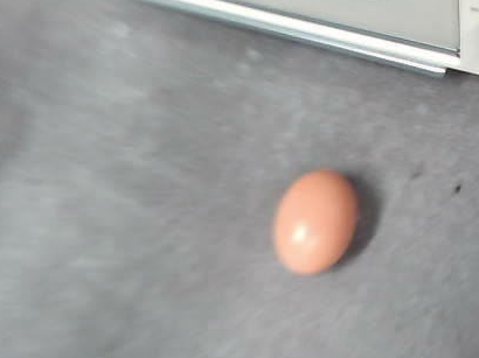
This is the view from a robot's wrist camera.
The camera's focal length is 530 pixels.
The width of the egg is 45 mm.
